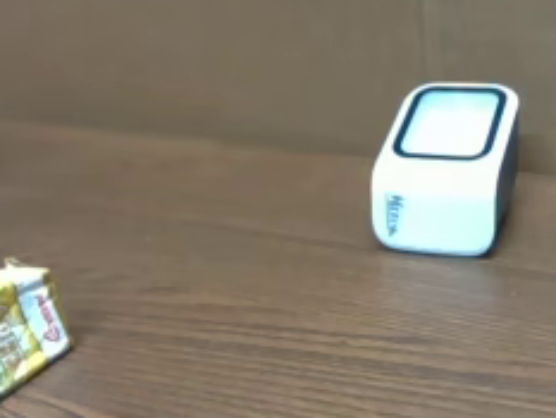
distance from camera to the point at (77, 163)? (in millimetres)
818
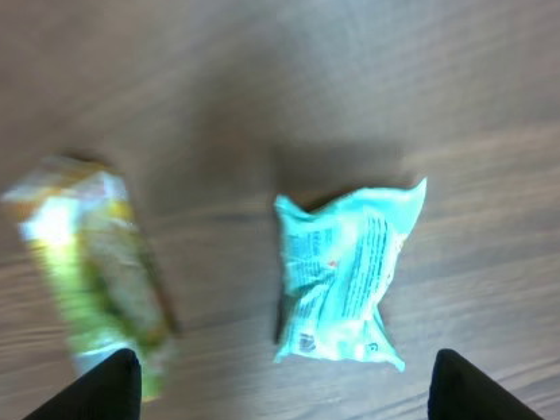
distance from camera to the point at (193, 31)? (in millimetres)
238
